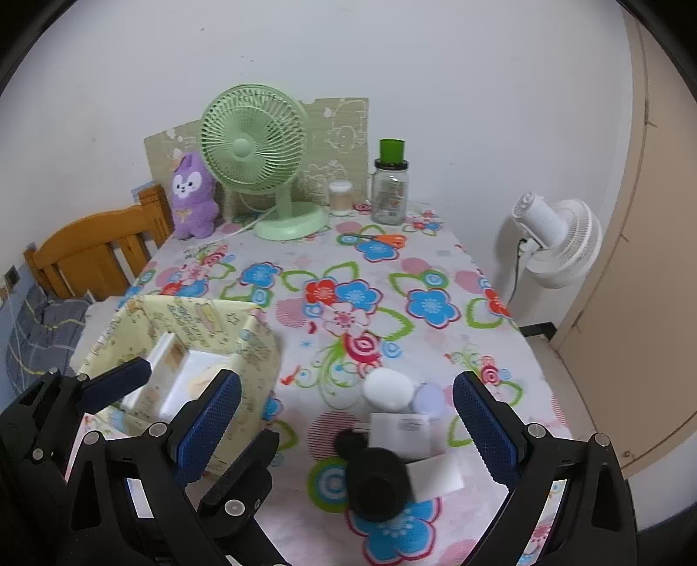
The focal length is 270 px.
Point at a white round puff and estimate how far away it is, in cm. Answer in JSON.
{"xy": [387, 387], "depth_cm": 26.7}
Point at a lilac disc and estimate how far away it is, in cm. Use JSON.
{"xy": [429, 398], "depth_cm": 26.1}
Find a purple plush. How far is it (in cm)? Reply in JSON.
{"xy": [191, 196], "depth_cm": 52.4}
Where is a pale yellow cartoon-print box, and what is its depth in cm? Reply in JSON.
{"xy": [191, 318], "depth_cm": 27.1}
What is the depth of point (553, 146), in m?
0.550
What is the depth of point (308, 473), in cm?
21.5
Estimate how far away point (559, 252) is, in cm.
54.1
